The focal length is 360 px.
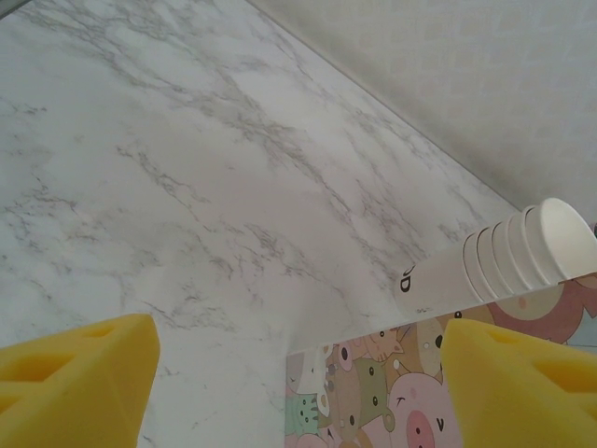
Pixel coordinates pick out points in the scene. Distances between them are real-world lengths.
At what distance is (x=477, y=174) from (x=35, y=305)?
679 millimetres

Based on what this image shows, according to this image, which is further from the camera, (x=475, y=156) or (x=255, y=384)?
(x=475, y=156)

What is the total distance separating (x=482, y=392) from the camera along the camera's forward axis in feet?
0.25

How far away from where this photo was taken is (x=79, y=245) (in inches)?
11.28

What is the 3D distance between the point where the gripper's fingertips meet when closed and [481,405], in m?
0.04

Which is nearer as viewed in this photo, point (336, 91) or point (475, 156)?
point (336, 91)

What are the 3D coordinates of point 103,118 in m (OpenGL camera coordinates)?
(-0.182, 0.099, -0.339)

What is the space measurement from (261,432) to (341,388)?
91mm

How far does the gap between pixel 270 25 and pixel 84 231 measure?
399 mm

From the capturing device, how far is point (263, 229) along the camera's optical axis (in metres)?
0.38

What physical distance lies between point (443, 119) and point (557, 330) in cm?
54.3

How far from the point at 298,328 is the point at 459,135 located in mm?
478

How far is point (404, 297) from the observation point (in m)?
0.42

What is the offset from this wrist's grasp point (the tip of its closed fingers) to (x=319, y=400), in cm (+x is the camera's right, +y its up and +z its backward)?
(1.7, -10.8, -18.6)

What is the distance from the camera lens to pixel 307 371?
30.5cm

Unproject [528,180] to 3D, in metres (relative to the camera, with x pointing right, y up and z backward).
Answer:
(0.434, 0.080, -0.674)

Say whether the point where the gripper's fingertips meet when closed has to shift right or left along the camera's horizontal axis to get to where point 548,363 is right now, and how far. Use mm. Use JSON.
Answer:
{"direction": "right", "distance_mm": 48}

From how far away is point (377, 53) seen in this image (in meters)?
0.56

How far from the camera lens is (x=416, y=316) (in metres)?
0.42

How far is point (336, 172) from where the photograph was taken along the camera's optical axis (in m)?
0.47

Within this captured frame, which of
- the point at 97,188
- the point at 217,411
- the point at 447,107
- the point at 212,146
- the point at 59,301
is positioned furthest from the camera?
the point at 447,107

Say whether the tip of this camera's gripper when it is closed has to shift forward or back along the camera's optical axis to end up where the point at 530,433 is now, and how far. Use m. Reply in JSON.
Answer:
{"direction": "back", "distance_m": 0.034}

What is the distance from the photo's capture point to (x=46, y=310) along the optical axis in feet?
0.85

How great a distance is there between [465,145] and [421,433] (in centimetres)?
57.2

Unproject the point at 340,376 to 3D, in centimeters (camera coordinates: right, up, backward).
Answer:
(3.2, -11.2, -26.5)

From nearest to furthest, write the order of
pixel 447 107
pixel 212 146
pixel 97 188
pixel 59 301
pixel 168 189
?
pixel 59 301, pixel 97 188, pixel 168 189, pixel 212 146, pixel 447 107

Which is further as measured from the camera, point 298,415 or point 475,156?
point 475,156
